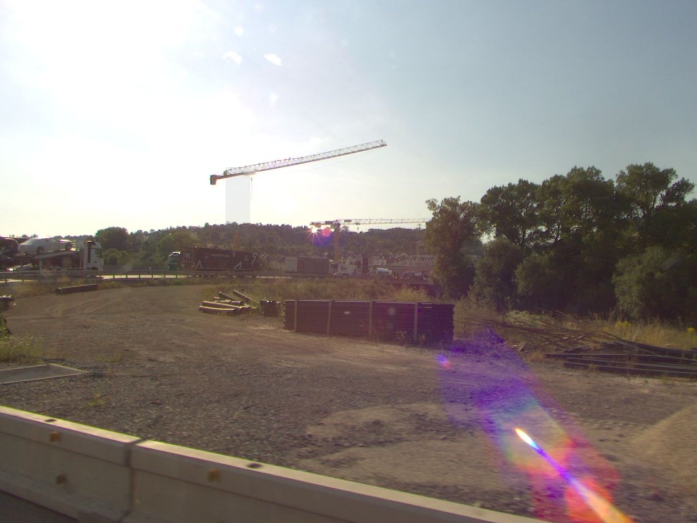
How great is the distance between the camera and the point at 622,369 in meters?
10.3

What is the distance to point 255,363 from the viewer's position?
35.9 ft

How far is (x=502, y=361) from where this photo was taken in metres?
11.7

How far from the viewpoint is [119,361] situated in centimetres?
1108

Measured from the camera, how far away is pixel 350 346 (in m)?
14.1

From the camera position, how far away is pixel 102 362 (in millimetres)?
10690

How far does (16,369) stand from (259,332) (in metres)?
9.17

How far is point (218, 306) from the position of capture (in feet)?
103

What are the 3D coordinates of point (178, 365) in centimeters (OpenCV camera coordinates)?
(-320, 189, 1042)

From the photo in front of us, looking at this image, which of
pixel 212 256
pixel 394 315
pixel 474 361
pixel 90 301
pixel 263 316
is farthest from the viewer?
pixel 212 256

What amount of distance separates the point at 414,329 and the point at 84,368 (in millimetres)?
8268

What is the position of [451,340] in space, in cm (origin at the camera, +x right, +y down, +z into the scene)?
(286, 210, 1485)

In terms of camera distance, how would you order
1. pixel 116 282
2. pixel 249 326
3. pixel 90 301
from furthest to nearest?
pixel 116 282 → pixel 90 301 → pixel 249 326

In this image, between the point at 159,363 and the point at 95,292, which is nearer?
the point at 159,363

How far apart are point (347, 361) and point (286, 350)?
2.08 metres

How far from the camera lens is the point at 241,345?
1382cm

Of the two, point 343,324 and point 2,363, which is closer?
point 2,363

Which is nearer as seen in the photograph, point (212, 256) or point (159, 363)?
point (159, 363)

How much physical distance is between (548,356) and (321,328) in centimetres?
754

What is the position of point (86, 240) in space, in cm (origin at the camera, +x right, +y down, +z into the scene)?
(-2833, -222, 6027)

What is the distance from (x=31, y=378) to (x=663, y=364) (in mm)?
11683

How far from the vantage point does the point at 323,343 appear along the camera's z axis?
1456cm

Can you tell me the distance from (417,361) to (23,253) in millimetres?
54782
